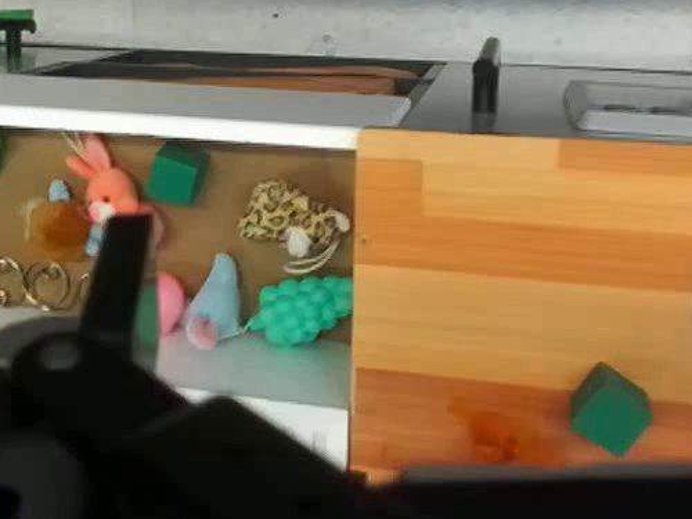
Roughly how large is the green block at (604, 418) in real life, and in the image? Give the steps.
Physical span ≈ 3.6 cm
Endpoints: (590, 439), (631, 382)
Span in the image = √((631 - 590)² + (439 - 382)²) = 70 px
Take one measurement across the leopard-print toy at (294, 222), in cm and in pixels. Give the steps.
Physical span ≈ 6.4 cm
Endpoints: (249, 202), (336, 241)
Span in the image = √((336 - 249)² + (241 - 202)²) = 95 px
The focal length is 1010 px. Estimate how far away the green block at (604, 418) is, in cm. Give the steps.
Depth = focal length × physical span / span in the image = 1010 × 3.6 / 70 = 51.9 cm
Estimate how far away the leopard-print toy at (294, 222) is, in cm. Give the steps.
Depth = focal length × physical span / span in the image = 1010 × 6.4 / 95 = 68.0 cm
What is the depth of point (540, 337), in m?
0.54
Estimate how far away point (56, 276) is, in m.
0.72
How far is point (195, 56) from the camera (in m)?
1.12
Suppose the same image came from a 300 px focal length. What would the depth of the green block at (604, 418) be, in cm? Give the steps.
Depth = focal length × physical span / span in the image = 300 × 3.6 / 70 = 15.4 cm
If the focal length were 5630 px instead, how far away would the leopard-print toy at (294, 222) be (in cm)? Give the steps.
Depth = focal length × physical span / span in the image = 5630 × 6.4 / 95 = 379.3 cm
